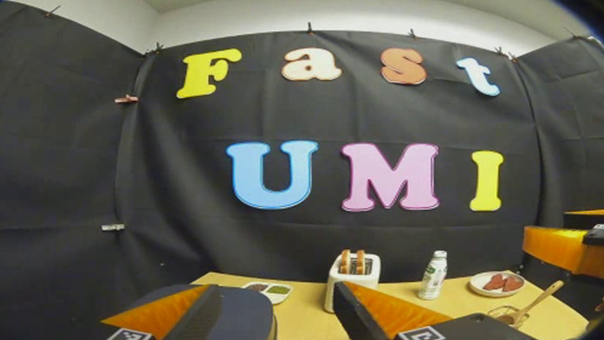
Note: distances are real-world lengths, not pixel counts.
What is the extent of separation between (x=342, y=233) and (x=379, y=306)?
2.784ft

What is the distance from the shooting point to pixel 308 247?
93.3 cm

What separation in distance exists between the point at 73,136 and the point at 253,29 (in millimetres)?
990

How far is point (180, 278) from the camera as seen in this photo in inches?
37.24

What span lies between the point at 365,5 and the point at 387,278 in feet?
5.091

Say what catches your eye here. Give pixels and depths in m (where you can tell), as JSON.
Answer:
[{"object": "wooden spoon", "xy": [548, 292]}, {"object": "small divided dish", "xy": [266, 289]}, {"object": "white toaster", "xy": [353, 270], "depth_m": 0.671}, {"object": "wire chopstick holder", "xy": [507, 315]}, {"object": "rice cooker", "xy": [238, 333]}, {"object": "small bottle", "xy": [432, 275], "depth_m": 0.644}]

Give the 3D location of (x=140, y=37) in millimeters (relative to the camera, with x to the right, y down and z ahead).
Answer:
(-896, -902, 1084)

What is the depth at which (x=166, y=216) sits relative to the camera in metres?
0.964

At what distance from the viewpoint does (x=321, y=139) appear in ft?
3.170

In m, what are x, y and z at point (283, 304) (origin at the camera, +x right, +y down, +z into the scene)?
(-0.050, 0.475, 0.702)

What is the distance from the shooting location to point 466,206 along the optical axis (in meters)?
0.855

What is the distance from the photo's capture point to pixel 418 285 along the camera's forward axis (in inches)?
31.59

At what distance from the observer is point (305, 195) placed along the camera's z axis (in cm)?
95.0

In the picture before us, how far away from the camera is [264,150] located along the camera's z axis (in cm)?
97.4

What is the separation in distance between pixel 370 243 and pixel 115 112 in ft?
4.214
